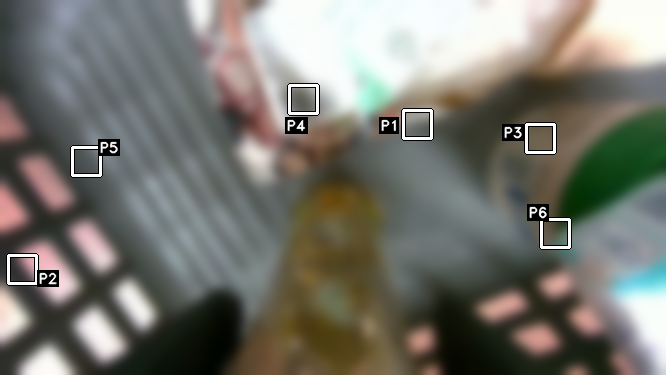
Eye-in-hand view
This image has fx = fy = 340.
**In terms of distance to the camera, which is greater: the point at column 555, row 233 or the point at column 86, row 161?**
The point at column 86, row 161.

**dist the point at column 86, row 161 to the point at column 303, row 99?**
Around 12.1 centimetres.

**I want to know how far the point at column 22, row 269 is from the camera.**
Around 13.1 centimetres.

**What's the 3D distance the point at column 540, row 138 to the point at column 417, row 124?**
Around 5.4 centimetres.

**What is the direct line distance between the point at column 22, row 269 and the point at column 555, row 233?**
Around 20.0 centimetres.

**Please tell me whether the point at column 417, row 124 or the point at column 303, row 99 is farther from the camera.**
The point at column 417, row 124.

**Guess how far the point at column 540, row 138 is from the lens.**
Around 13.3 centimetres.

